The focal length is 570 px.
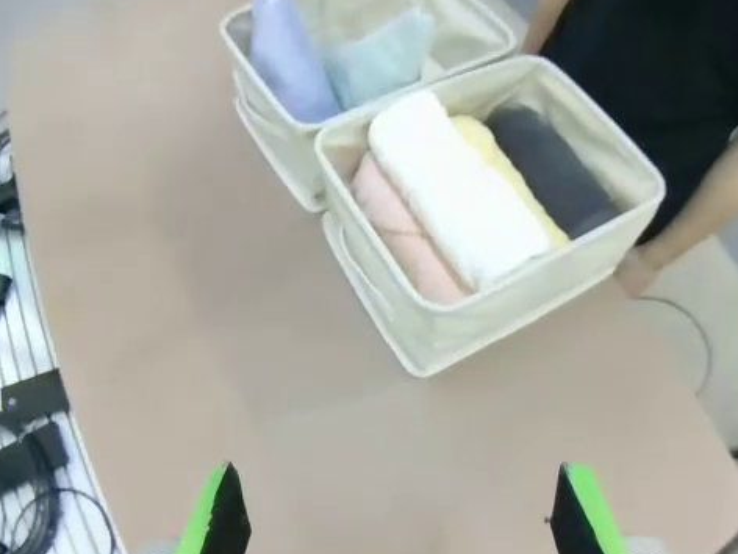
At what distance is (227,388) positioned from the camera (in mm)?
548

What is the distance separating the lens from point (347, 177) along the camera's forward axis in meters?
0.583

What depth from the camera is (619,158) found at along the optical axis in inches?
20.99

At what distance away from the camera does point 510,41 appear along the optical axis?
0.590 m

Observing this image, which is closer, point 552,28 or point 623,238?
point 623,238

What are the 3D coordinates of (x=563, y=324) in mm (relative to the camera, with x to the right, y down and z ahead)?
(207, 49, 579)

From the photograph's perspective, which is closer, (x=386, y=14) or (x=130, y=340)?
(x=130, y=340)

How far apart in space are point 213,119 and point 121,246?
207 millimetres

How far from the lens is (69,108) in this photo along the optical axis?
73.2 cm

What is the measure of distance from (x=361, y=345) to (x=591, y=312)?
0.825ft

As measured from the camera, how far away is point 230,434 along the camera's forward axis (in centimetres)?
52.7

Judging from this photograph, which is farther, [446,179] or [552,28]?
[552,28]

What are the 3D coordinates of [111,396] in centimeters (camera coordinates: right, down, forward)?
(-27.0, 12.0, 54.3)

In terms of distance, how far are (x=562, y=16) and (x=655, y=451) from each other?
1.981 feet

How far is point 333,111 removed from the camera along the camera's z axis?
0.623 metres

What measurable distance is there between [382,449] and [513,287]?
0.202 metres

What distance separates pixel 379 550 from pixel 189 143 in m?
0.529

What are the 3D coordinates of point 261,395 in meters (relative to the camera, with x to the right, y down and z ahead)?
(-0.106, 0.115, 0.545)

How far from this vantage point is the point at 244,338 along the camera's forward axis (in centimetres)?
57.2

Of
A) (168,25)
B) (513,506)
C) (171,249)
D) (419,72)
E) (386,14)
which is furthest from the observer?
(168,25)

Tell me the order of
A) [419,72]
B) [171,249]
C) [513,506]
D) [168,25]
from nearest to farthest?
[513,506], [419,72], [171,249], [168,25]

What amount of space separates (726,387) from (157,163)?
1628mm

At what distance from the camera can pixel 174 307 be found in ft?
1.930
